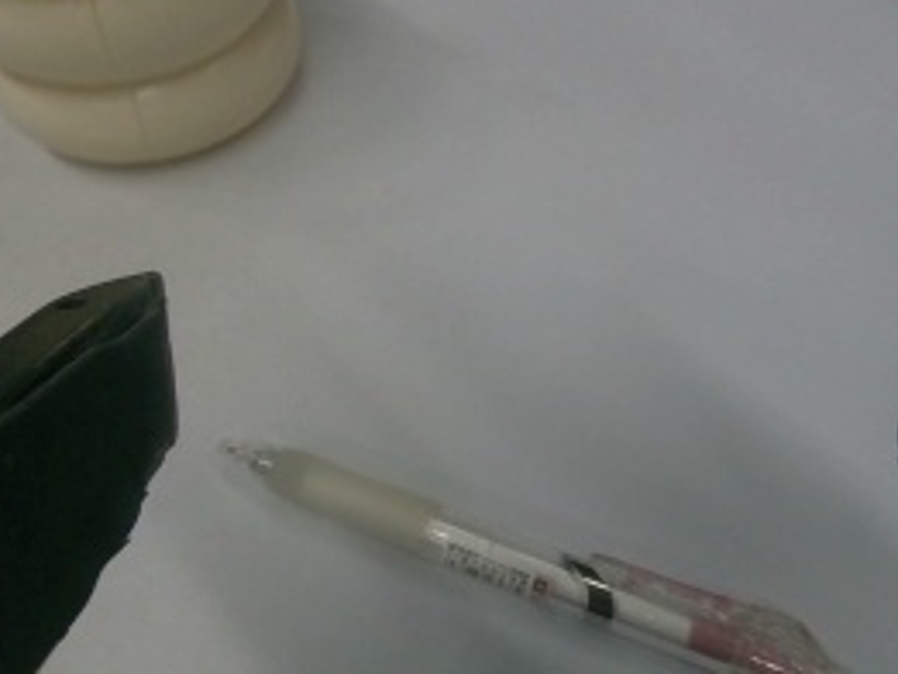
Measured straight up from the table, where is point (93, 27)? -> 5.6 centimetres
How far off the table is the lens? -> 17.7 centimetres
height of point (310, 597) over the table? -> 0.0 centimetres
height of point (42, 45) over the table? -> 5.2 centimetres
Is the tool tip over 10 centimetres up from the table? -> No
